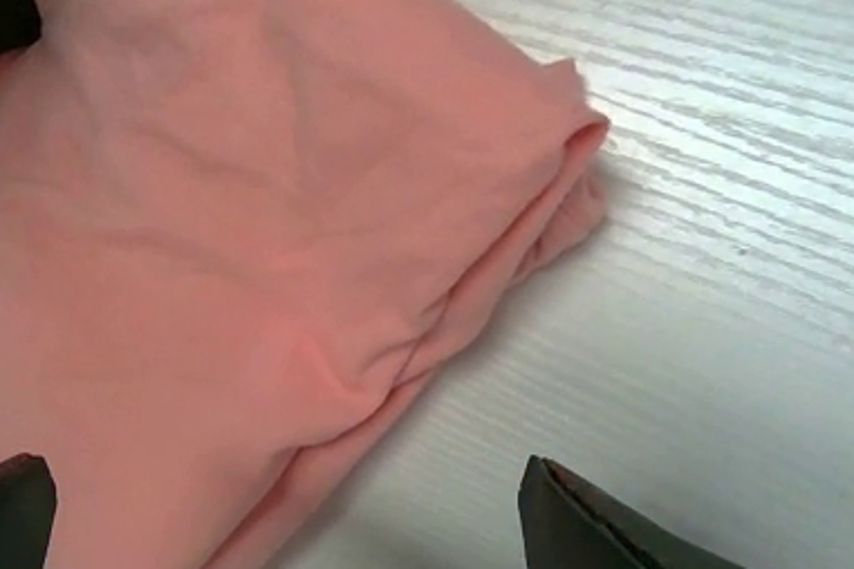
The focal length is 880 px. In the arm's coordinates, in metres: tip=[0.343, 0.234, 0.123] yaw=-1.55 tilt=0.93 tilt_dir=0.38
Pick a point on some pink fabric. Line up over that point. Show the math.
Pink fabric: at (169, 252)
Where the gripper would land: (460, 429)
Error right in the image ≈ -0.084 m
Error up in the image ≈ 0.051 m
Image right, in the arm's axes = (cos(yaw), sin(yaw)) = (cos(-1.55), sin(-1.55)) = (0.021, -1.000)
Image up, in the arm's axes = (-sin(yaw), cos(yaw)) = (1.000, 0.021)
Move = error right · image right + error up · image up = -0.084 · (0.021, -1.000) + 0.051 · (1.000, 0.021) = (0.049, 0.085) m
Target = tip + move = (0.343, 0.234) + (0.049, 0.085) = (0.392, 0.319) m
Distance to move = √(0.049² + 0.085²) = 0.098 m
Lined up before the move (within 0.02 m)? 0.098 ≥ 0.02, so no
